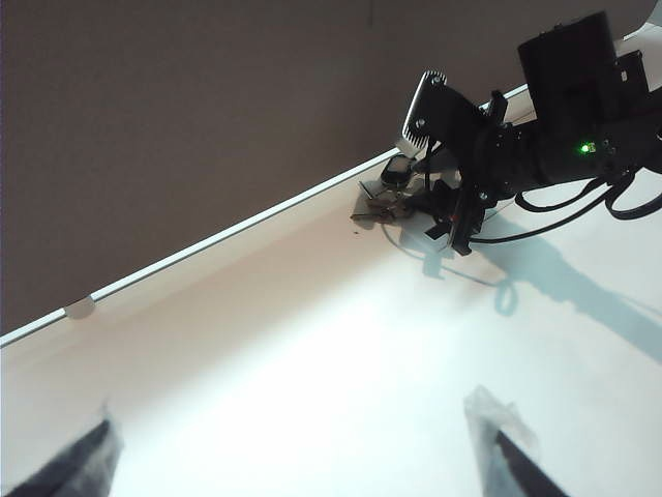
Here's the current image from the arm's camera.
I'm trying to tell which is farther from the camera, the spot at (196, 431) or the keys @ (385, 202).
The keys @ (385, 202).
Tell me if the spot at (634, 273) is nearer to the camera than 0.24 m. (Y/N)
N.
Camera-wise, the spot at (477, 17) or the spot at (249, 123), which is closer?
The spot at (249, 123).
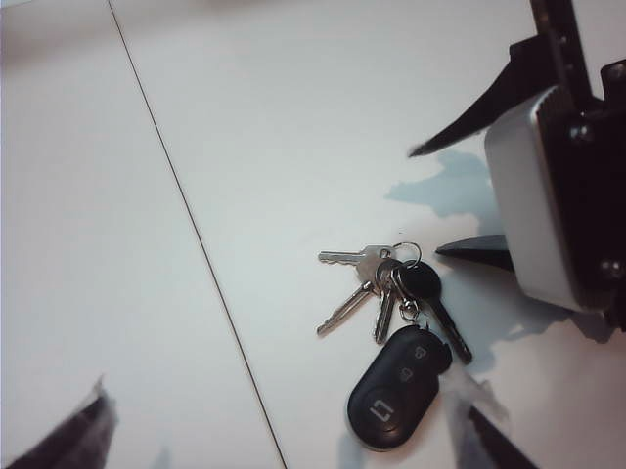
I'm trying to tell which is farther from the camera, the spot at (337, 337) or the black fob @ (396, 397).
The spot at (337, 337).
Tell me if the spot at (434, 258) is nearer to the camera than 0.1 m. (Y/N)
N.
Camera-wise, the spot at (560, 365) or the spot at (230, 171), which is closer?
The spot at (560, 365).
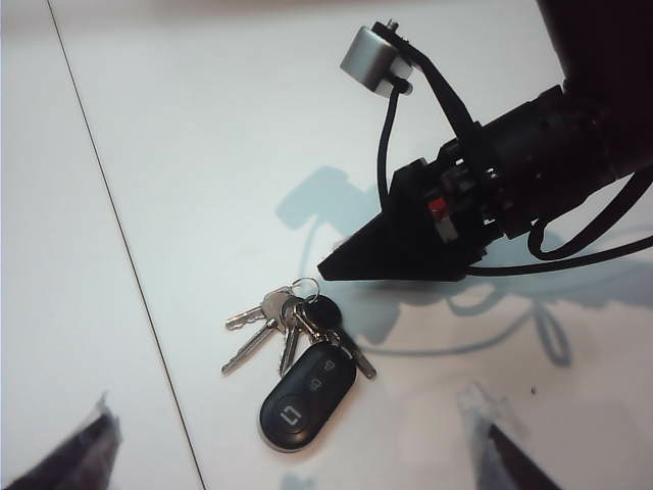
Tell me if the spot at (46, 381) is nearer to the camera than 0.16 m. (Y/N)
N.
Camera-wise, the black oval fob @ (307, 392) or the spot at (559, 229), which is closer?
The black oval fob @ (307, 392).
